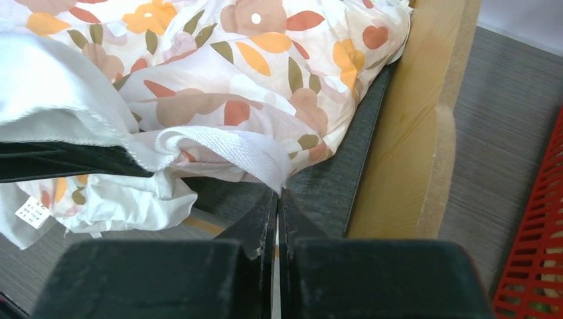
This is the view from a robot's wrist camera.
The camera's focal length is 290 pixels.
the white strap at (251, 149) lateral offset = left 11 mm
